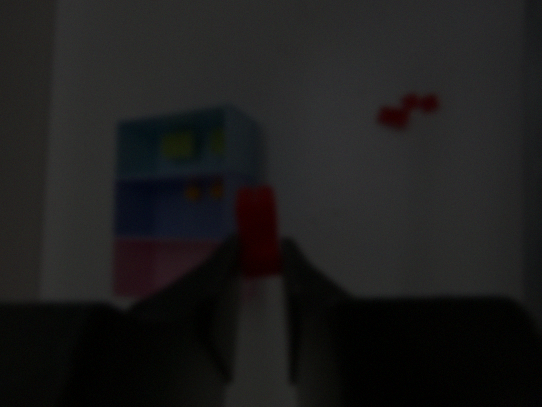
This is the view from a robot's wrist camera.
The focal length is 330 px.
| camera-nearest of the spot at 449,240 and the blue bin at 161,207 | the spot at 449,240 |
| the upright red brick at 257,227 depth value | 134 millimeters |
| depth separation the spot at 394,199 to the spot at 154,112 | 132 millimeters |
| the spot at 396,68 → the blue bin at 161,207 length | 353 millimeters |
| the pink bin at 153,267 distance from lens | 473 millimeters |
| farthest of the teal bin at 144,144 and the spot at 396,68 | the teal bin at 144,144 |
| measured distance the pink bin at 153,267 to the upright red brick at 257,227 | 386 millimeters |
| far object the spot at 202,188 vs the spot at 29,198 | the spot at 29,198 |
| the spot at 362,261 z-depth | 369 millimeters |
